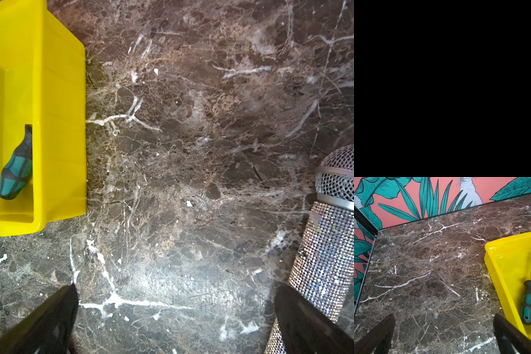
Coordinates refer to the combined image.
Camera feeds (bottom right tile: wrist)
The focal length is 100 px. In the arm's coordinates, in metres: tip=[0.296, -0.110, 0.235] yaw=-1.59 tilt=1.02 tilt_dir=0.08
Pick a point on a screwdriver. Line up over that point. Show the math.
Screwdriver: at (528, 298)
Where the gripper would land: (455, 325)
Gap right in the image ≈ 0.194 m
Gap up in the image ≈ 0.055 m
Image right, in the arm's axes = (cos(yaw), sin(yaw)) = (cos(-1.59), sin(-1.59)) = (-0.019, -1.000)
Image up, in the arm's axes = (-sin(yaw), cos(yaw)) = (1.000, -0.019)
Move = gap right * image right + gap up * image up = 0.194 * (-0.019, -1.000) + 0.055 * (1.000, -0.019) = (0.051, -0.195) m
New position = tip + move = (0.296, -0.110) + (0.051, -0.195) = (0.347, -0.305) m
Distance to move = sqrt(0.051^2 + (-0.195)^2) = 0.202 m
Lined up before the move (within 0.02 m)? 0.202 >= 0.02, so no
